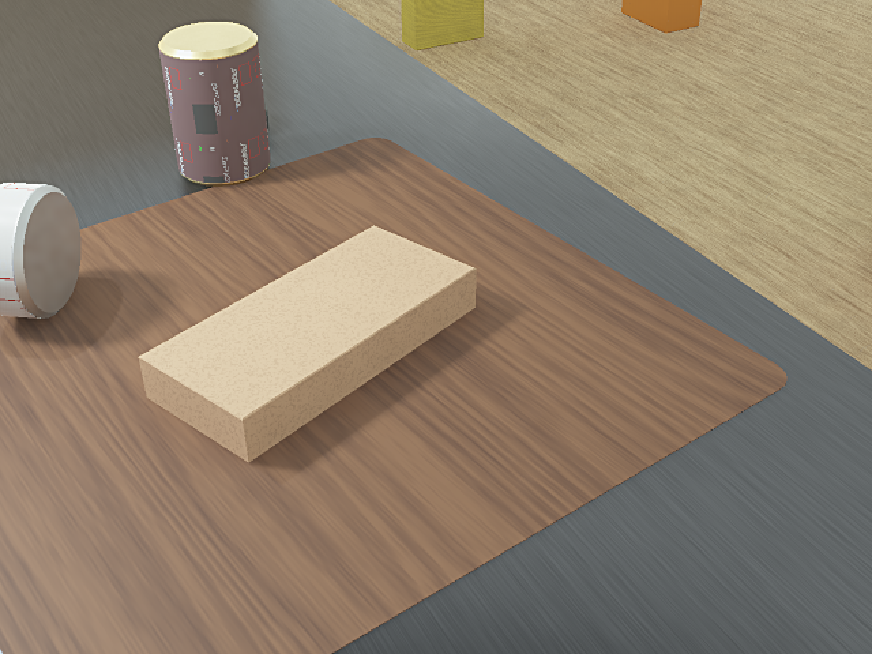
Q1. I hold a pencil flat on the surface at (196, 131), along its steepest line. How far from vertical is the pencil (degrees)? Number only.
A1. 0

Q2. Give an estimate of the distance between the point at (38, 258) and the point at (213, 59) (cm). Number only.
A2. 21.3

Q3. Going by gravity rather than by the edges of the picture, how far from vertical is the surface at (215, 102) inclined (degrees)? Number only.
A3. 0

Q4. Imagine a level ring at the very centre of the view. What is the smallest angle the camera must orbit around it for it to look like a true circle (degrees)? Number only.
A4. 55

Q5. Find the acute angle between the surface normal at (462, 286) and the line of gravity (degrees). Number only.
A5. 89

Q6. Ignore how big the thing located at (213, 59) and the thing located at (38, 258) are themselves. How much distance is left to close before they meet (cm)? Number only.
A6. 14.0

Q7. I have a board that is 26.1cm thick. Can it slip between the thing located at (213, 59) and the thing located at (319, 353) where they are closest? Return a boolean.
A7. False

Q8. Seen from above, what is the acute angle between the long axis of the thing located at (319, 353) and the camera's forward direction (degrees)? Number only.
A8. 41

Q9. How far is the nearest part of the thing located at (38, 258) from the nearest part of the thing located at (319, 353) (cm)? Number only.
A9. 9.9

